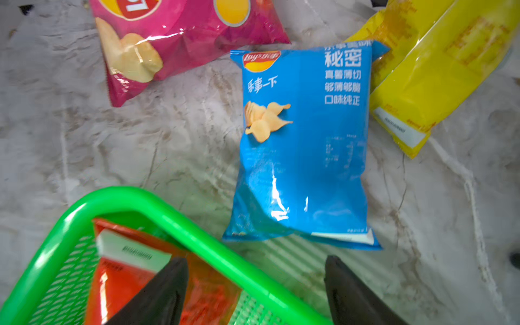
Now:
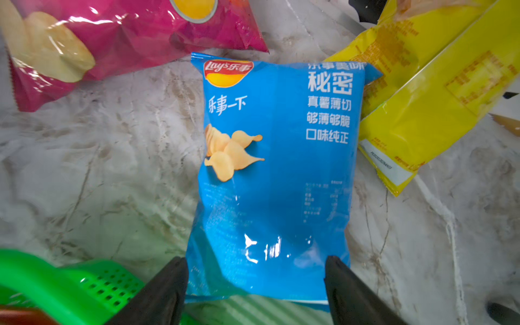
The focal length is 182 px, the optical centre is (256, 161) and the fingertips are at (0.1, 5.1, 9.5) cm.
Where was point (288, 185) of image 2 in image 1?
[312, 140]
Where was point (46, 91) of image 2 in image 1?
[129, 90]
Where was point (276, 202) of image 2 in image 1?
[303, 153]
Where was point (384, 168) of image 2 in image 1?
[398, 132]
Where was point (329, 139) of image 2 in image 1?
[344, 102]
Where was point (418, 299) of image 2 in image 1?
[437, 249]
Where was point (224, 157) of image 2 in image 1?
[262, 123]
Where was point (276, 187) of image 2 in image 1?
[303, 142]
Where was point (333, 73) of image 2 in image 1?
[345, 51]
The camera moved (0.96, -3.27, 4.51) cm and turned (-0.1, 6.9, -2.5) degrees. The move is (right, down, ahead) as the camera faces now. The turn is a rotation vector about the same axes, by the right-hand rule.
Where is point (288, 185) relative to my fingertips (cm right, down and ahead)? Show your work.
In image 1: (312, 140)
Lens distortion: small
Without the rotation = (312, 140) rotated by (0.1, -6.9, 2.5) degrees = (290, 142)
Parallax in y = 142 - 185 = -43 px
Pixels from centre = 142 - 161 = -19 px
Depth = (focal length * move down - pixels from centre * move ahead) / parallax = (182 * (-3.27) - (-19) * 4.51) / (-43) = (-595.14 - (-85.69)) / (-43) = -509.45 / (-43) = 11.8 cm
Right of the camera = (x - centre x) * depth / focal length = (288 - 256) * 11.8 / 182 = 2.1 cm
Down from the camera = (y - centre y) * depth / focal length = (185 - 161) * 11.8 / 182 = 1.6 cm
Offset = (right, down, depth) - fingertips = (2.1, 1.6, 11.8) - (0.1, 5.1, 9.5) = (2.0, -3.5, 2.3) cm
If I closed now, would that point be between the fingertips? no
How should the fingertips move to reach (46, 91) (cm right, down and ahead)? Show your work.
In image 1: (129, 90)
Lens distortion: small
Without the rotation = (129, 90) rotated by (0.1, -6.9, 2.5) degrees = (97, 76)
Parallax in x = 97 - 46 = 51 px
Pixels from centre = 97 - 256 = -159 px
Depth = (focal length * move right - pixels from centre * move ahead) / parallax = (182 * 0.96 - (-159) * 4.51) / 51 = (174.72 - (-717.09)) / 51 = 891.81 / 51 = 17.5 cm
Right of the camera ≈ -20.2 cm
Down from the camera ≈ -6.3 cm
Offset = (right, down, depth) - fingertips = (-20.2, -6.3, 17.5) - (0.1, 5.1, 9.5) = (-20.3, -11.4, 8.0) cm
If I closed now, would that point be between the fingertips? no
